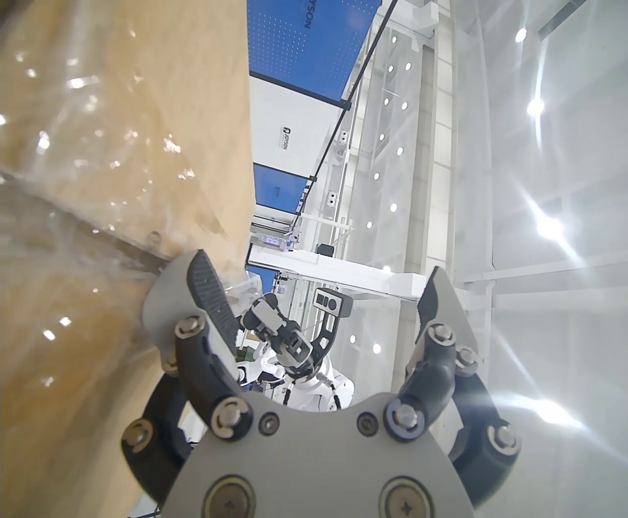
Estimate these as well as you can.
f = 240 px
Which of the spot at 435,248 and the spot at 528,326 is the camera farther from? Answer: the spot at 435,248
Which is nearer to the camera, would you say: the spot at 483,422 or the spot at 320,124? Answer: the spot at 483,422
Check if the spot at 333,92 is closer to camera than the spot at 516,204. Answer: yep
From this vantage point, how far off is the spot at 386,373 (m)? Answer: 5.25 m
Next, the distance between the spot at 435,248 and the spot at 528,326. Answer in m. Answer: 2.19 m
